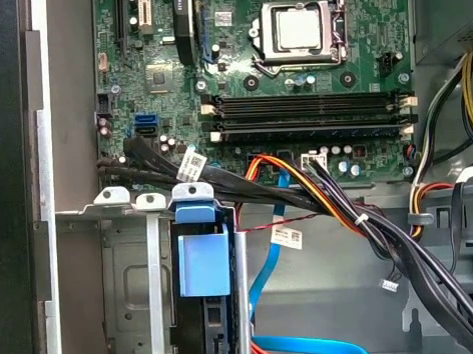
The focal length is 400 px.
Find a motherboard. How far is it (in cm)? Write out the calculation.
Pixel: (230, 73)
Edges: (97, 84), (411, 84)
Span in the image = 411 − 97 = 314 px
Physical span ≈ 24.3 cm
Depth = focal length × physical span ÷ span in the image = 400 × 24.3 ÷ 314 = 31.0 cm
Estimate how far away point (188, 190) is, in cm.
16.7
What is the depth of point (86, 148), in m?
0.275
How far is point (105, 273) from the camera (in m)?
0.322
